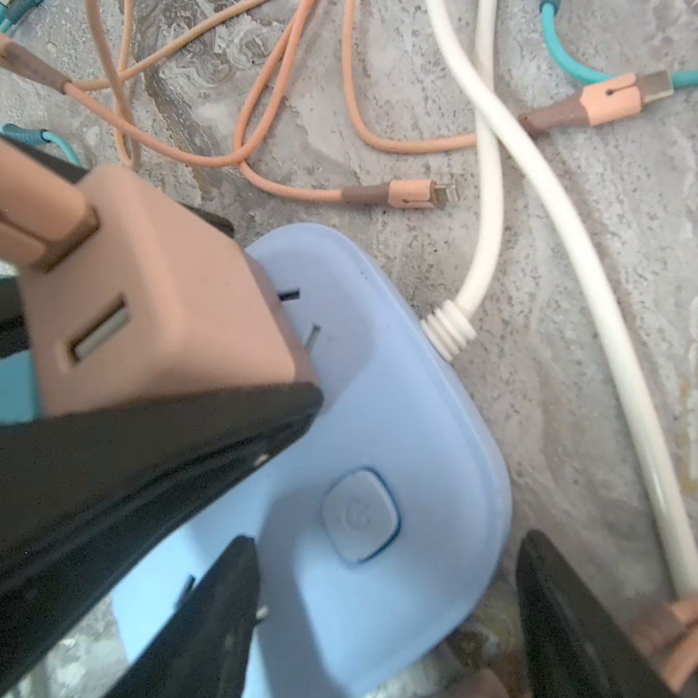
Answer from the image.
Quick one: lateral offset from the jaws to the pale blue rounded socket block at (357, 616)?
Left by 0.005 meters.
